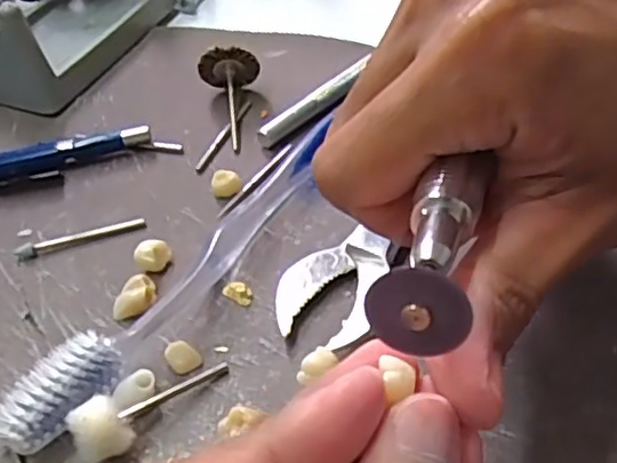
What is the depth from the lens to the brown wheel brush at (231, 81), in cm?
27.1
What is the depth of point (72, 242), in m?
0.233
